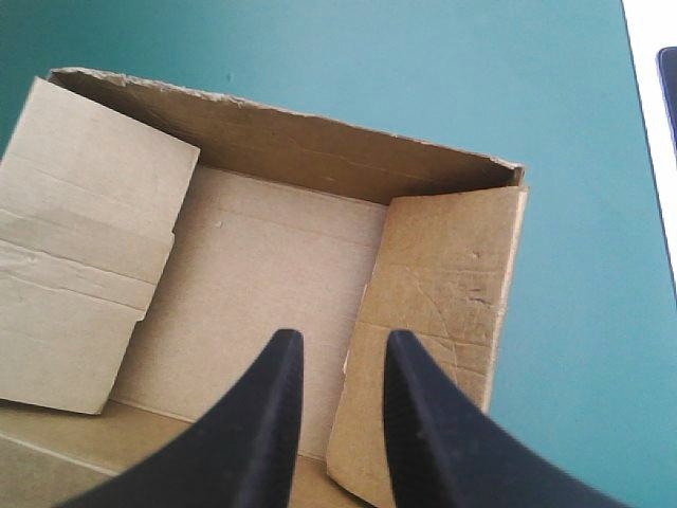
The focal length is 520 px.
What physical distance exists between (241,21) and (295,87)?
0.074 meters

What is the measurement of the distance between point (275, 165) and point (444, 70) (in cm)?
15.4

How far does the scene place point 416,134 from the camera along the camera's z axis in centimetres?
39.3

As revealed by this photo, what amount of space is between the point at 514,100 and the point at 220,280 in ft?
0.840

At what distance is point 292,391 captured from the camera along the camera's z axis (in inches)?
3.95

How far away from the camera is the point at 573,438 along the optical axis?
339 millimetres

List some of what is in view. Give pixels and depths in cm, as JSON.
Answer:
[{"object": "tray floor", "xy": [266, 254], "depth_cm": 38.3}]

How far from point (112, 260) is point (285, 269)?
12.3cm

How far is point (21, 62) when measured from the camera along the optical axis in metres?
0.435

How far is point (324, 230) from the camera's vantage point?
0.384 m

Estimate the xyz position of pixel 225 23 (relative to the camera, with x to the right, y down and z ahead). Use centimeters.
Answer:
(-9.1, -16.7, 42.7)

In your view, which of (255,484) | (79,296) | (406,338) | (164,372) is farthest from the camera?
(164,372)

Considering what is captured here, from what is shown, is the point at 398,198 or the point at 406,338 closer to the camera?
the point at 406,338

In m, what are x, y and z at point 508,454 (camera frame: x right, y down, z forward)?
(0.024, 0.031, 0.073)

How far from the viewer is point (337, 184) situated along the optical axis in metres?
0.365

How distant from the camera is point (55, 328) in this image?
27.8 centimetres

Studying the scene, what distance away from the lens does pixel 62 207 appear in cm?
27.5

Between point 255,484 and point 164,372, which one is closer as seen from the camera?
point 255,484
